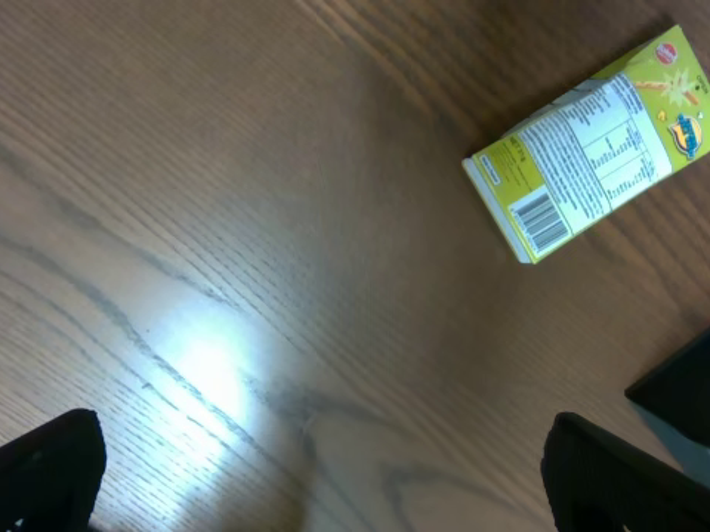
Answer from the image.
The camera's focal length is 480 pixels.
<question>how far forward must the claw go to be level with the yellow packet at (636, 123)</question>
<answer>225 mm</answer>
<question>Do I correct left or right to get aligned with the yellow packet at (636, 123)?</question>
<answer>right</answer>
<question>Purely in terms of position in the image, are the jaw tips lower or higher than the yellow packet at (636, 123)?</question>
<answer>lower</answer>
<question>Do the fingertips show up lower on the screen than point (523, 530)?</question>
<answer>no</answer>
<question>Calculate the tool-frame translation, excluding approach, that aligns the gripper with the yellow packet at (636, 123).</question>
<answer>right: 191 mm; up: 24 mm</answer>
